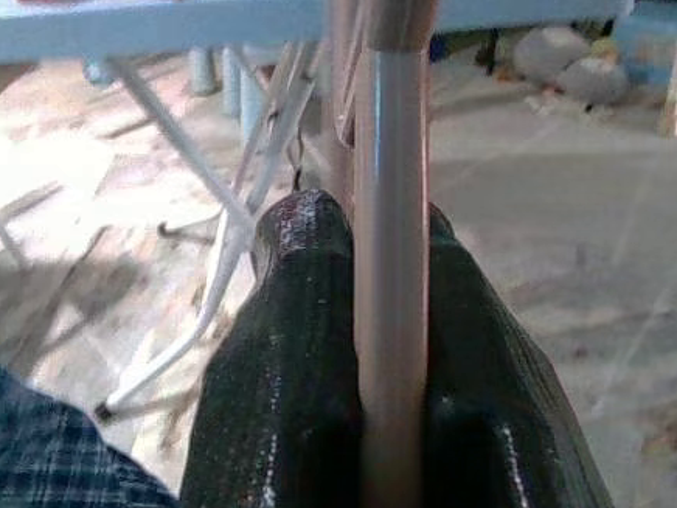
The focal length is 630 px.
The z-distance from the camera to the point at (44, 339) is 119 cm.
The z-distance from the camera to the point at (146, 300) is 125 cm.
The z-distance from the camera to the point at (176, 243) is 138 cm.
The z-distance from the camera to the point at (671, 446) is 97 cm.
The z-distance from the camera to the point at (671, 502) is 91 cm.
The z-distance from the camera to the point at (235, 19) is 48 cm.
The segment joining the point at (235, 19) and the point at (44, 339) has a length of 92 cm.
